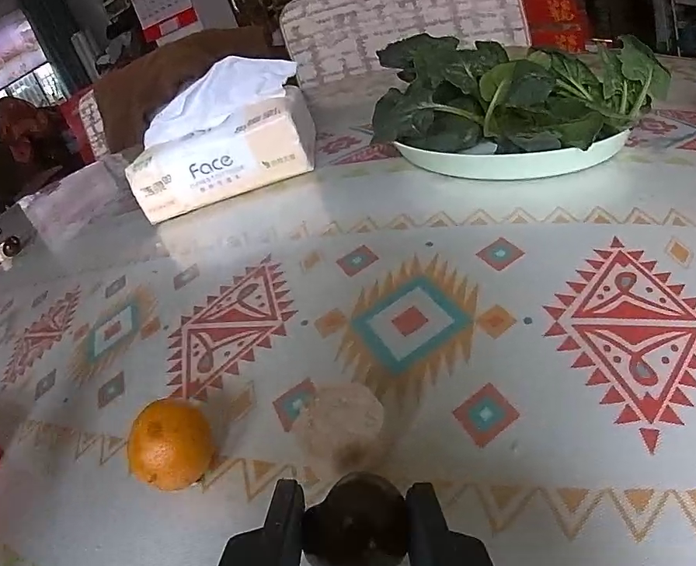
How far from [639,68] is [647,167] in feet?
0.200

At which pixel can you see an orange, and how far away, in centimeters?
(168, 432), 14.9 centimeters

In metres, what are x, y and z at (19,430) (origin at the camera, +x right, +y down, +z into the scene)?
(-0.196, 0.077, 0.223)

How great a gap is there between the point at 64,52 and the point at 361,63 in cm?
636.0

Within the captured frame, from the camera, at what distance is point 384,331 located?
195mm

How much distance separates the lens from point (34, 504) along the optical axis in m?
0.174

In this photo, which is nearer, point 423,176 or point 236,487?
point 236,487

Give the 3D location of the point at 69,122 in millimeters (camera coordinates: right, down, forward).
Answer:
(-1645, -1044, 2419)

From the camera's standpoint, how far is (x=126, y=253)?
35.4cm

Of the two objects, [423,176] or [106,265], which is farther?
[106,265]

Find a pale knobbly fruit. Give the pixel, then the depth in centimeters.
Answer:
(339, 421), 14.2 centimeters

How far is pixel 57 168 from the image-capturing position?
303.9 centimetres

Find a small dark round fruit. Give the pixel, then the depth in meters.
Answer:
[355,528], 0.098 meters

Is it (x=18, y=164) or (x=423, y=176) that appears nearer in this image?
(x=423, y=176)

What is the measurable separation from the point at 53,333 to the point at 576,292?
326 mm

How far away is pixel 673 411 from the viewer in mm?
126

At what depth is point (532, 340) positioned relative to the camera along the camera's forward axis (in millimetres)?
168

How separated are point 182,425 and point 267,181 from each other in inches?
9.06

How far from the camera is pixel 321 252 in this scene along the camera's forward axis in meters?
0.256

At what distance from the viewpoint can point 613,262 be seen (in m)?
0.188
